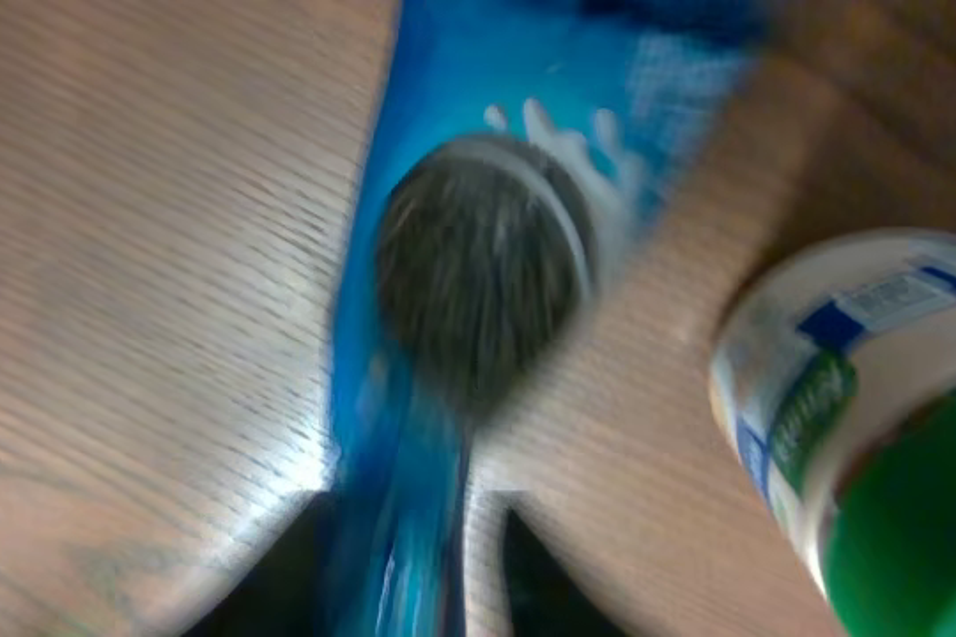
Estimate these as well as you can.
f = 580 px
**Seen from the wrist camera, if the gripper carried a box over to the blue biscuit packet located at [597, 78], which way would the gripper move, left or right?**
Right.

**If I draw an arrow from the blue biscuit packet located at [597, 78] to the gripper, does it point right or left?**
Left.

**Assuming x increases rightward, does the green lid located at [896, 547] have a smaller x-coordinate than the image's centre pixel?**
No.

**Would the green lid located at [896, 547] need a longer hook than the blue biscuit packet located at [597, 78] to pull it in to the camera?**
No.

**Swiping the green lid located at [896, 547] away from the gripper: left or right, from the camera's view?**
Right.

